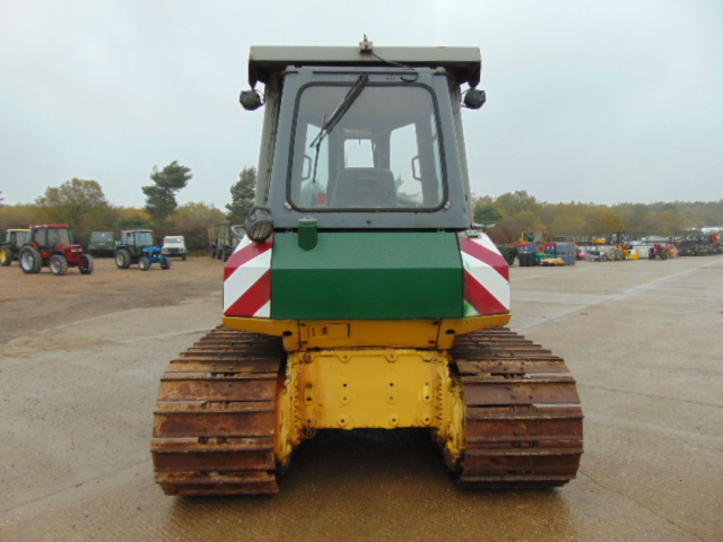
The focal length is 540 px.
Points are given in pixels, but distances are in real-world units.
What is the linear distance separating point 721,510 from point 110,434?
4071 mm

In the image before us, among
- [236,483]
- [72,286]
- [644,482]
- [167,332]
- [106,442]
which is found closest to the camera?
[236,483]

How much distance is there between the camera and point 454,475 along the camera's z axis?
310 cm

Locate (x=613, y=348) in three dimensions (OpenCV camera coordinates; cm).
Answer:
(357, 110, 759)

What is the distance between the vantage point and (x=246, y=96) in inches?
131

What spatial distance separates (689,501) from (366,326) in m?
2.10

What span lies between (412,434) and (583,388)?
233cm

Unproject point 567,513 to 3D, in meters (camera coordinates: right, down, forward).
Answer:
(1.09, 1.29, 2.85)

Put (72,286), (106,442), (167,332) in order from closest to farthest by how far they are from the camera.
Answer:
(106,442)
(167,332)
(72,286)

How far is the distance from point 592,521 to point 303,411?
1606 mm

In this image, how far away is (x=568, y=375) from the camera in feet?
9.46

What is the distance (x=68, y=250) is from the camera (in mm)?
22547

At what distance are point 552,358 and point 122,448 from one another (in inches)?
119

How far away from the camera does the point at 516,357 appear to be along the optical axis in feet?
9.99

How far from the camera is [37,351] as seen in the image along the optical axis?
7328 mm

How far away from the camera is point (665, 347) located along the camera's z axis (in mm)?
7617

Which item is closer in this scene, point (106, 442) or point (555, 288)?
point (106, 442)

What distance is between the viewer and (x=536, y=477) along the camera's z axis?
279cm

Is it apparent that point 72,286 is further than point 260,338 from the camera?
Yes

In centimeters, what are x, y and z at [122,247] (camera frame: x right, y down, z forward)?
(-1194, -119, 2678)

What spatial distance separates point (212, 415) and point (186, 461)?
0.81 ft

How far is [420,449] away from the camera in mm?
3711
